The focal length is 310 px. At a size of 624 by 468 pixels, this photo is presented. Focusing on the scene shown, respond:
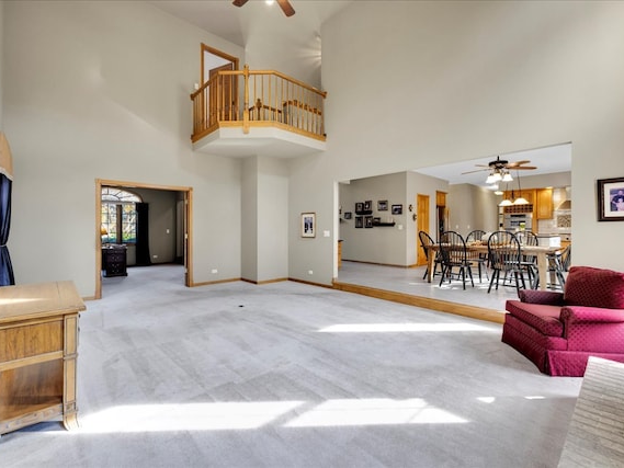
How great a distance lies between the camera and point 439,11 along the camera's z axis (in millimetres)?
4779

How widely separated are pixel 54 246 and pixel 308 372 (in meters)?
5.03

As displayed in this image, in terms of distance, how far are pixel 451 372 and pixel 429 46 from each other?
15.6 ft

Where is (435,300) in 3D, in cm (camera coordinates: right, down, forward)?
(190, 102, 474)

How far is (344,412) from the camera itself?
2076 millimetres

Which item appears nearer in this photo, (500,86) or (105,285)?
(500,86)

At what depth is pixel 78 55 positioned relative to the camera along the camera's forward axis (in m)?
5.47

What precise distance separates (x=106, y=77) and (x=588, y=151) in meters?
7.38

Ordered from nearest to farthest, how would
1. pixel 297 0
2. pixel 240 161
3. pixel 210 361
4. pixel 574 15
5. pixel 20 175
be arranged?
pixel 210 361 < pixel 574 15 < pixel 20 175 < pixel 297 0 < pixel 240 161

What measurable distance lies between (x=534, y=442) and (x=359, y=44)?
21.2 feet

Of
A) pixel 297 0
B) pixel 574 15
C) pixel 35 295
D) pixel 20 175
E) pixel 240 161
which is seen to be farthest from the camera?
pixel 240 161

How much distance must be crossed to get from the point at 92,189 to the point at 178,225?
5.71m

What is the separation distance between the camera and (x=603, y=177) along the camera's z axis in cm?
330

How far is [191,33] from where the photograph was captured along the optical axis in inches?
263

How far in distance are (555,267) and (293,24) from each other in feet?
23.6

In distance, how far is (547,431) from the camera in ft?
6.09

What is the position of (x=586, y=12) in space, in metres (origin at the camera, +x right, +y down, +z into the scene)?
(3.08, -2.48, 3.43)

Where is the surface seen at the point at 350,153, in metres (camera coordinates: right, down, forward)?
(0.76, -1.56, 6.11)

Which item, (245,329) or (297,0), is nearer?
(245,329)

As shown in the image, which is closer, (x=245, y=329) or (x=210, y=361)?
(x=210, y=361)

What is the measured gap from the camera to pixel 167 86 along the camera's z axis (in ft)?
21.0

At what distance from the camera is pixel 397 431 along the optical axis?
188 cm

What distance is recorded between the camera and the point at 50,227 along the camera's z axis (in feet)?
17.3
